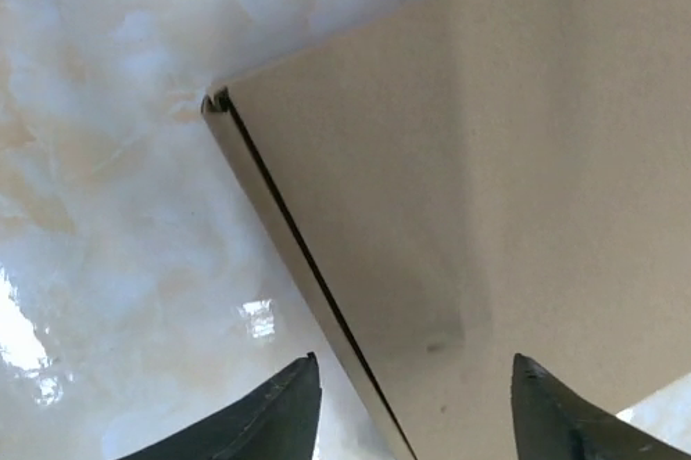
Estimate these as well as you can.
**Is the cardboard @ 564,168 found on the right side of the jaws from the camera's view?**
yes

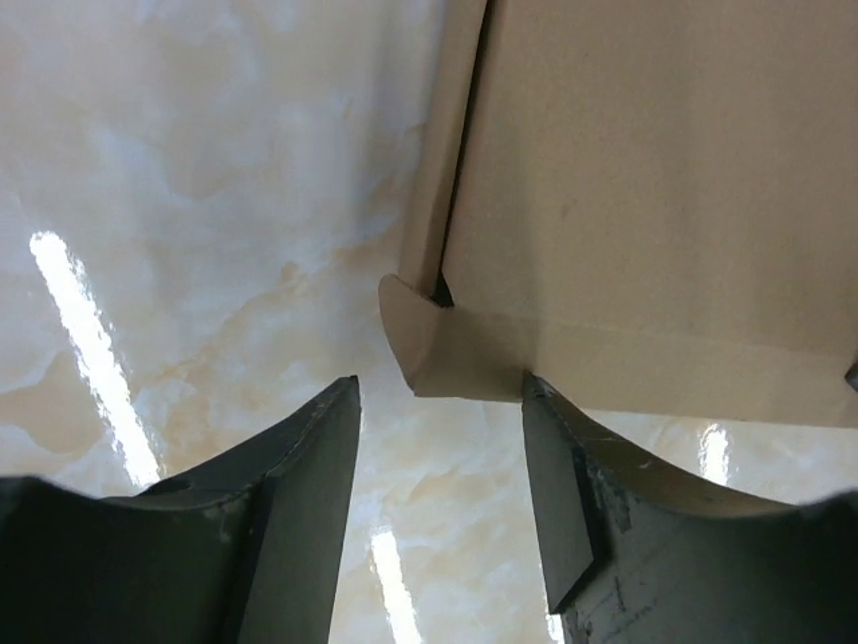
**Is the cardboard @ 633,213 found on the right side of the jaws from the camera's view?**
yes

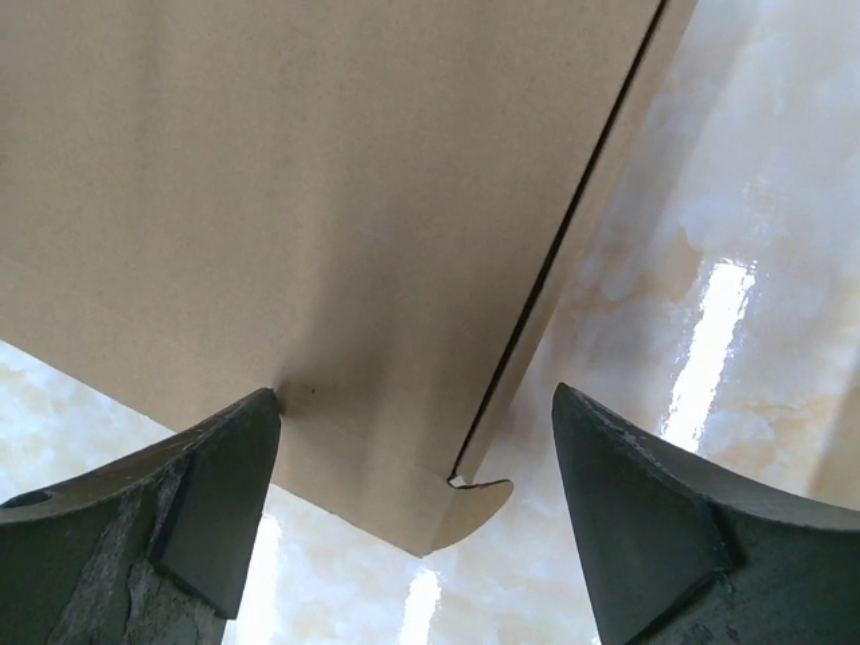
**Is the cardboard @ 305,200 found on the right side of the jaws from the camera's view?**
no

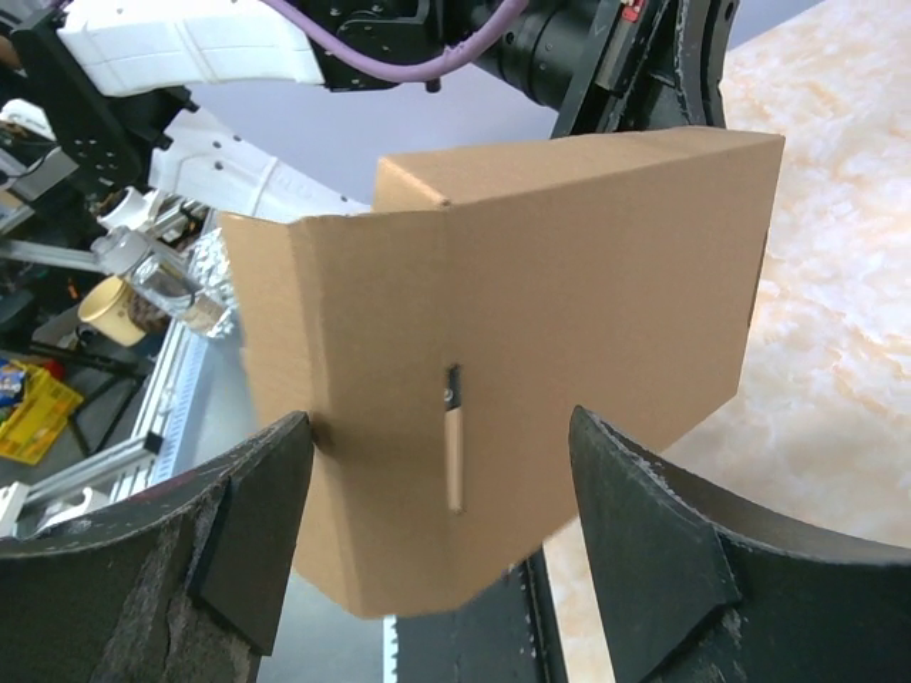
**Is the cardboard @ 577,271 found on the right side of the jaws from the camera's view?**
yes

